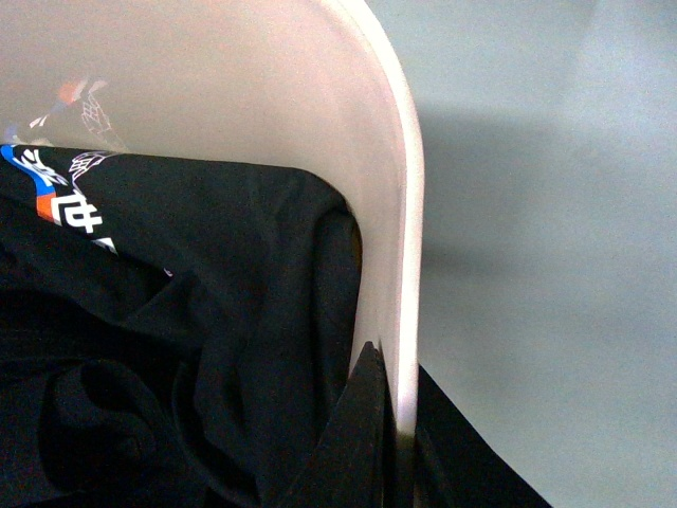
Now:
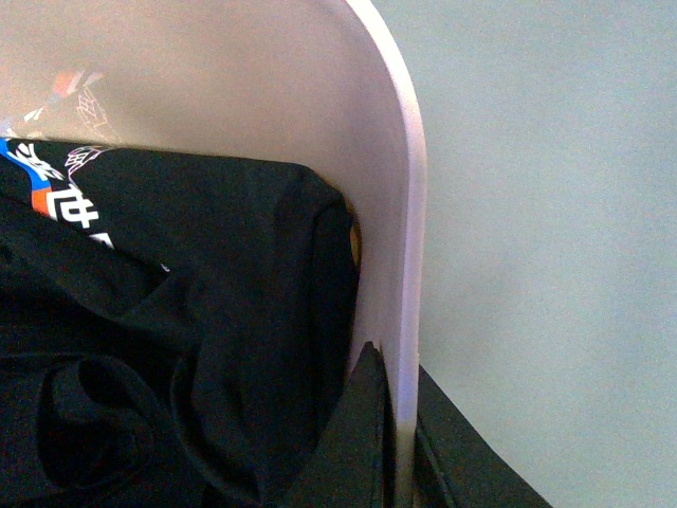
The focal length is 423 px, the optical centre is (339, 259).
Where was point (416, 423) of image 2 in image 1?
on the gripper
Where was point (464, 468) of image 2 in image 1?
on the gripper
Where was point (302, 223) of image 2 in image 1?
moved
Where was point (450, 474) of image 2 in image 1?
on the gripper
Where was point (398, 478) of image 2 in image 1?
on the gripper
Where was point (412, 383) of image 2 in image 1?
on the gripper
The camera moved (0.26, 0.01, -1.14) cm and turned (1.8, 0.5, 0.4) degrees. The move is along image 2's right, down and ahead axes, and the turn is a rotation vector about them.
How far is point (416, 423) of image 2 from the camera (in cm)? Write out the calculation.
In image 1: it moves with the camera, so can't triangulate
Depth ≈ 7.3 cm
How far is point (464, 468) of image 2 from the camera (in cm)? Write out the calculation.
In image 1: it moves with the camera, so can't triangulate
Depth ≈ 6.4 cm
